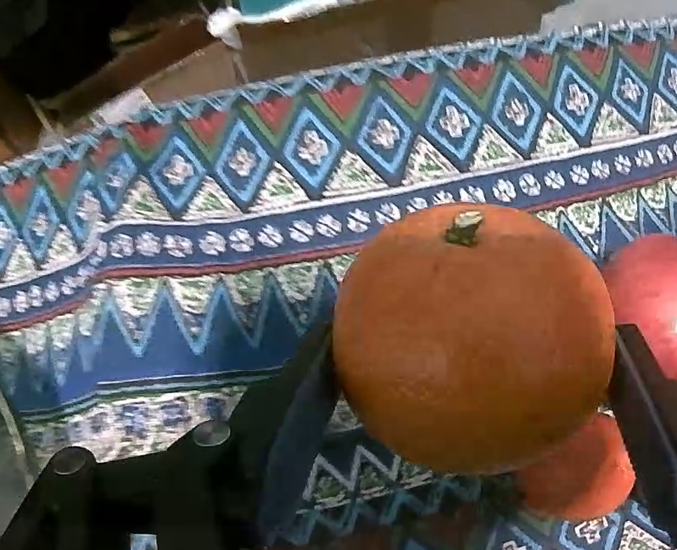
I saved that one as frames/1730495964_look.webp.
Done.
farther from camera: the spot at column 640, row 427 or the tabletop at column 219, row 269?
tabletop at column 219, row 269
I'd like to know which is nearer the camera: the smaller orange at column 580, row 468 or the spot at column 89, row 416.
smaller orange at column 580, row 468
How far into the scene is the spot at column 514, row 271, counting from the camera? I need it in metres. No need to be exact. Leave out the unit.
0.09
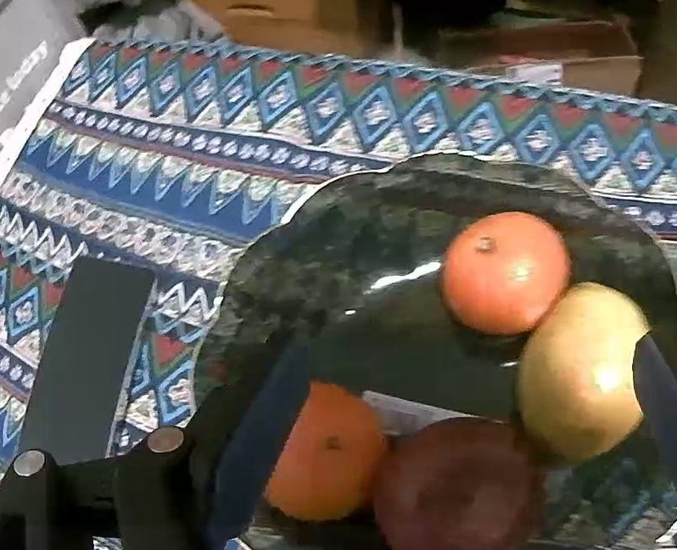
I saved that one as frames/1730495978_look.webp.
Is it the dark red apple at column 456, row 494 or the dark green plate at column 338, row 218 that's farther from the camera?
dark green plate
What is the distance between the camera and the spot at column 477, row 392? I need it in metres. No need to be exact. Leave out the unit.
0.26
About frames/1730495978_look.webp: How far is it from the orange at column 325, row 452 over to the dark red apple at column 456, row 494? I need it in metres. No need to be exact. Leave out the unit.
0.06
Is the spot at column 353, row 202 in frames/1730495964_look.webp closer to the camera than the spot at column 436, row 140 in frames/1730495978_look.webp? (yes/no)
yes
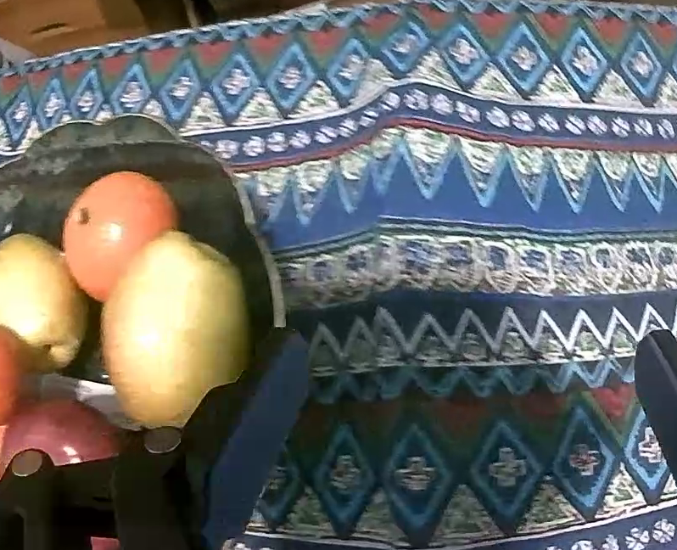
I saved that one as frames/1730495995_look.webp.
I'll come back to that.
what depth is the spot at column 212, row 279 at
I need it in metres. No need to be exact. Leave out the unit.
0.20
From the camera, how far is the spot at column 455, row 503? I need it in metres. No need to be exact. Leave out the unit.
0.18
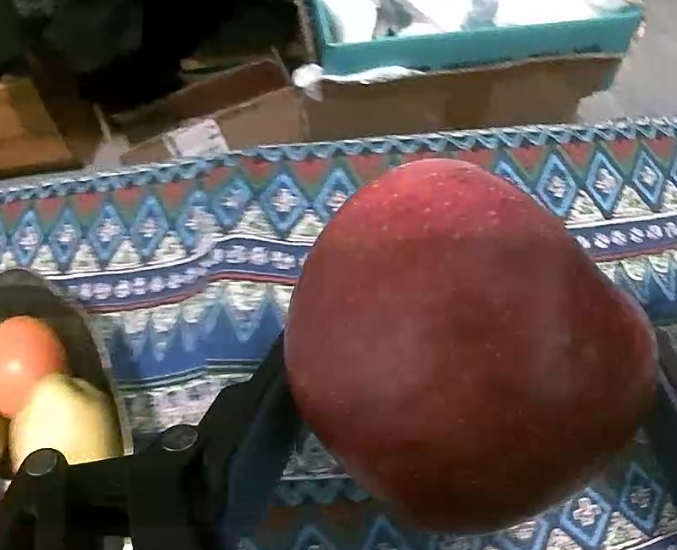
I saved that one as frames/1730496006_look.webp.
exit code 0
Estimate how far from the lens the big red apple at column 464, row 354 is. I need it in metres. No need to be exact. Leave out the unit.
0.07
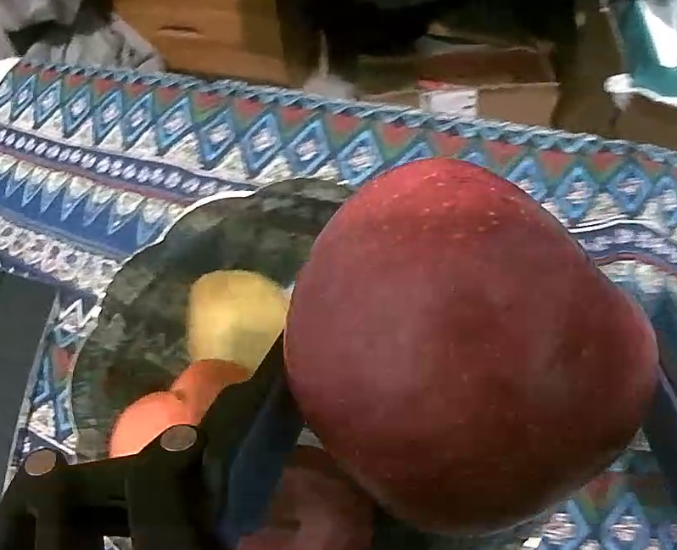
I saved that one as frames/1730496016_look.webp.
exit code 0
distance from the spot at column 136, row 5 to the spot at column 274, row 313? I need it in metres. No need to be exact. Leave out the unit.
0.76
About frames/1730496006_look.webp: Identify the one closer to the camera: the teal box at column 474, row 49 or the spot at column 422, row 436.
spot at column 422, row 436
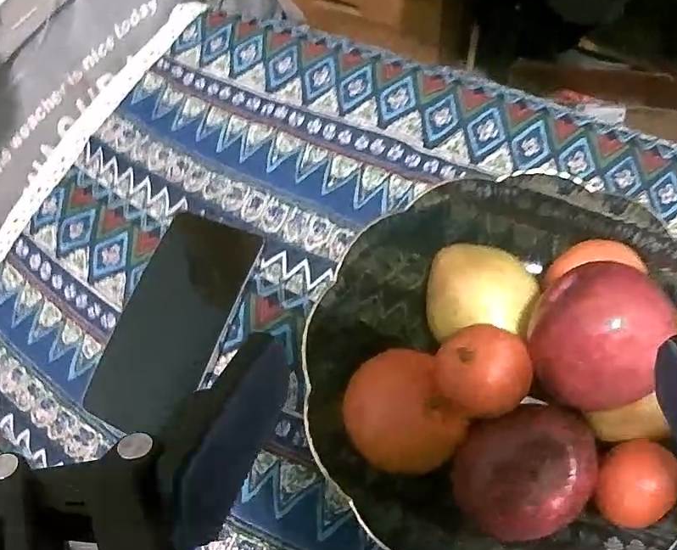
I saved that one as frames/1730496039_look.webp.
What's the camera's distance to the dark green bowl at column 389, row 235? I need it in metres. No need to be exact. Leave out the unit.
0.32
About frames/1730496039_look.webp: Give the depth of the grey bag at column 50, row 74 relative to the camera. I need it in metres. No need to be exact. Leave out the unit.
0.38
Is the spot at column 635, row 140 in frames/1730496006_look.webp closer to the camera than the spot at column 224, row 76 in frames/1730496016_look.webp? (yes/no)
yes
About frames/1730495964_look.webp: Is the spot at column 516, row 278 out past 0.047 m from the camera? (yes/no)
yes
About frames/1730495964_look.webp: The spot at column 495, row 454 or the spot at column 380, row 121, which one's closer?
spot at column 495, row 454
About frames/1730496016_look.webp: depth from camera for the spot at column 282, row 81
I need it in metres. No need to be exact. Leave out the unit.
0.82
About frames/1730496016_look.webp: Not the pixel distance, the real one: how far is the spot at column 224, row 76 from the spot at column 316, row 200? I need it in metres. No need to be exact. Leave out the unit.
0.63
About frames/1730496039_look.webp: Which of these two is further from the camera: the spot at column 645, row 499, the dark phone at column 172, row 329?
dark phone at column 172, row 329
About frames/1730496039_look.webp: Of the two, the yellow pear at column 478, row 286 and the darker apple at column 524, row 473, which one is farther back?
yellow pear
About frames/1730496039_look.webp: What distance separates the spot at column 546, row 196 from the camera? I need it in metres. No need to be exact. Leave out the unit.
0.33
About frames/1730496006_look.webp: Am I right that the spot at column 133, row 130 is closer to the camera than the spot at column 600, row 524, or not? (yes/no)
no
